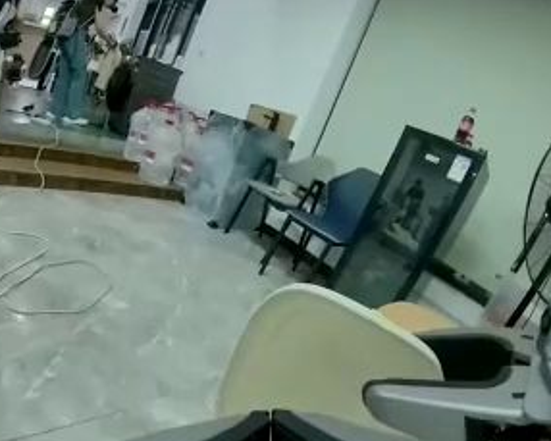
Prompt: Let me know the depth of the spot at (168,251). (Unit: metres) Just the number.
Response: 1.55

Prompt: Is the spot at (386,135) or is the spot at (160,10) the farther one from the camera?
Response: spot at (160,10)

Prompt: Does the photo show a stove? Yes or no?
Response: No.

